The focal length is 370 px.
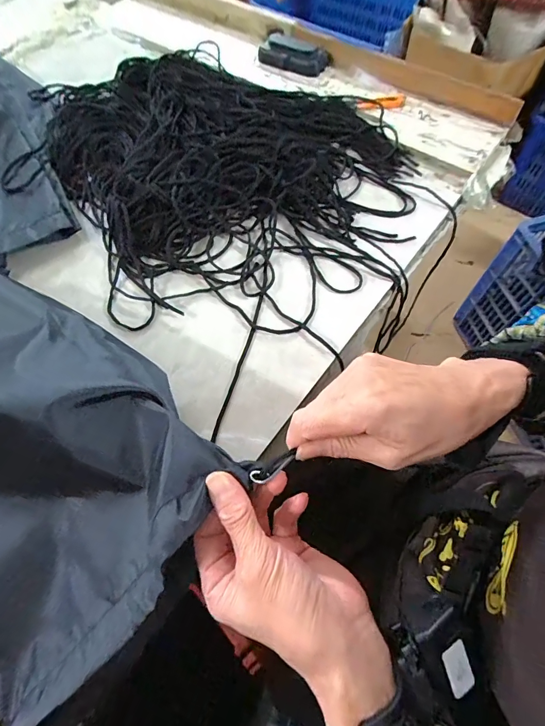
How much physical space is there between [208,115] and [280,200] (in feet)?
0.647

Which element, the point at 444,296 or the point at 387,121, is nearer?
the point at 387,121

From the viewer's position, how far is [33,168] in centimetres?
47.7

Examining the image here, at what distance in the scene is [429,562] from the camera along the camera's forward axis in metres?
0.364

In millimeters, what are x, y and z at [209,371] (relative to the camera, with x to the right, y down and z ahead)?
(-64, 9, 380)

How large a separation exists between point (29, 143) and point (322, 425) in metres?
0.551

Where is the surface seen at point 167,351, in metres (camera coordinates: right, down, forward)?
(-0.110, -0.012, 0.392)

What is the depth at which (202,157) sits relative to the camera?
47.9 centimetres

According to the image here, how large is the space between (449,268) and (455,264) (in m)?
0.021

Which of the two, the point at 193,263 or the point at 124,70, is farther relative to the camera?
the point at 124,70

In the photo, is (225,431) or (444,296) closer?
(225,431)

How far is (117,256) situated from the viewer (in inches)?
17.46

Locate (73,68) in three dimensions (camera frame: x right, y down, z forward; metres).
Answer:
(-0.336, -0.500, 0.633)

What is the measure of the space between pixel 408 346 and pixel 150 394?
104.6cm

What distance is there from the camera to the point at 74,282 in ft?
1.430

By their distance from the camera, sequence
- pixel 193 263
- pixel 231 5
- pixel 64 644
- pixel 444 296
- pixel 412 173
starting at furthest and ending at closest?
pixel 444 296, pixel 231 5, pixel 412 173, pixel 193 263, pixel 64 644

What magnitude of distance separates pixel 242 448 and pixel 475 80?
1333 millimetres

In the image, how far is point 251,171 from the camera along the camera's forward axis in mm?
455

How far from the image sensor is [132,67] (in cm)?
55.0

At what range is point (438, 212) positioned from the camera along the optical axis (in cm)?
46.8

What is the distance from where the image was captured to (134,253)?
44.5cm

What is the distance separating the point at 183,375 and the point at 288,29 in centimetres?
58.1

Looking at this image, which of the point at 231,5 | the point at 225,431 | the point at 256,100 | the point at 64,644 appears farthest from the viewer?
the point at 231,5
